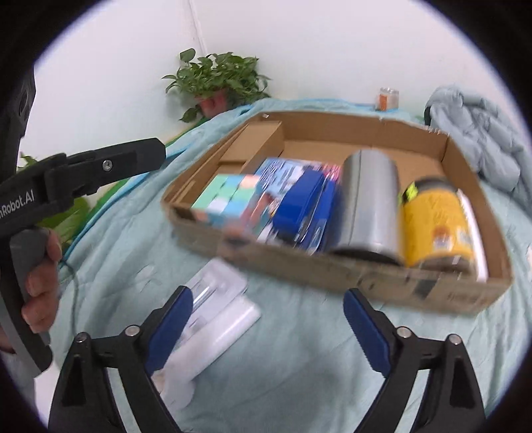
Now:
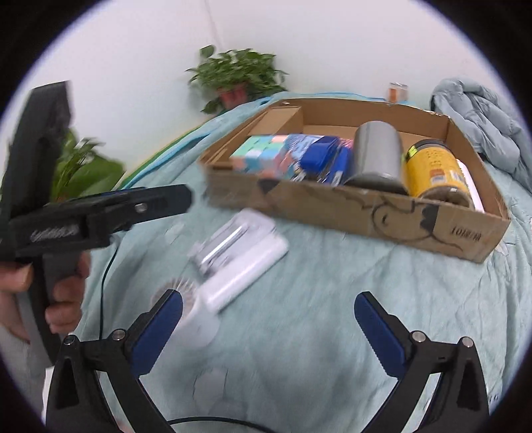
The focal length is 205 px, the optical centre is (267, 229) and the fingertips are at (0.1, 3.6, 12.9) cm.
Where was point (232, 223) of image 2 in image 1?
[201, 279]
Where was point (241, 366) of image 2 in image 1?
[218, 431]
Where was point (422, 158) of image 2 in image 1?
[423, 207]
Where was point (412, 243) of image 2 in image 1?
[401, 302]
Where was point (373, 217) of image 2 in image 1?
[359, 284]
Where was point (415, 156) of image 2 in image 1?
[415, 200]
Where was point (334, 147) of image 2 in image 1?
[317, 188]
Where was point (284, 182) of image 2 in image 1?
[255, 243]
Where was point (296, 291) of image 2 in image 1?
[269, 362]
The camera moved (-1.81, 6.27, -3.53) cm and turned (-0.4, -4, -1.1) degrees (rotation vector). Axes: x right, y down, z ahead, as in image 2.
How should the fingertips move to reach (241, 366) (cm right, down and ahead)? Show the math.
In image 1: (218, 431)
Lens distortion: too large to triangulate
Estimated depth: about 16.0 cm
Right of the camera: about -2.4 cm
Down from the camera: about 12.9 cm
From the fingertips = (right, down, depth) - fingertips = (-2.4, 12.9, 16.0) - (0.1, 3.6, 12.9) = (-2.5, 9.3, 3.1) cm
Is that point where the fingertips would close? no
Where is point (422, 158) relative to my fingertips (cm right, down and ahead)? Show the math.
In image 1: (423, 207)
Lens distortion: too large to triangulate
Estimated depth: about 17.0 cm
Right of the camera: about 17.3 cm
Down from the camera: about -7.9 cm
From the fingertips = (right, down, depth) - fingertips = (17.3, -7.9, 17.0) - (0.1, 3.6, 12.9) = (17.2, -11.5, 4.1) cm
Is that point where the fingertips would close? no
